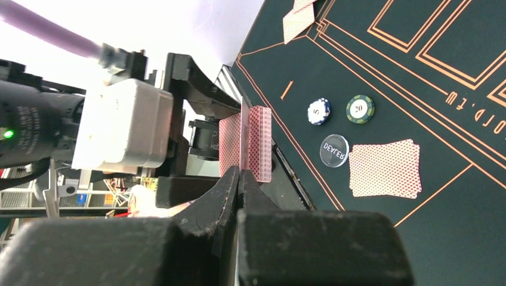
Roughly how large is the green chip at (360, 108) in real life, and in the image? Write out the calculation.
Actual span: about 4.1 cm
Edge pixels: (360, 95), (360, 123)
Span in the image = 123 - 95 = 28 px
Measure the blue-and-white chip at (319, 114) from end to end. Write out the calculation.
Actual span: about 4.2 cm
Edge pixels: (319, 99), (319, 124)
Span in the image = 124 - 99 = 25 px
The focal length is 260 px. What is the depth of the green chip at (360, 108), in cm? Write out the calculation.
Distance = focal length * actual span / span in the image = 260 * 4.1 / 28 = 38.1 cm
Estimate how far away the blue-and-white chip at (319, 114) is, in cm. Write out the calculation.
Distance = focal length * actual span / span in the image = 260 * 4.2 / 25 = 43.7 cm
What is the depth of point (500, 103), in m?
0.242
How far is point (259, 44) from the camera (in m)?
0.618
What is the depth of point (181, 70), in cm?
18.6
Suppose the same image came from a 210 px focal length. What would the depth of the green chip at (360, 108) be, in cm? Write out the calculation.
Distance = focal length * actual span / span in the image = 210 * 4.1 / 28 = 30.7 cm
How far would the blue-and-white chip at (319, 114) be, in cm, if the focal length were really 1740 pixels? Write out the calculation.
Distance = focal length * actual span / span in the image = 1740 * 4.2 / 25 = 292.3 cm
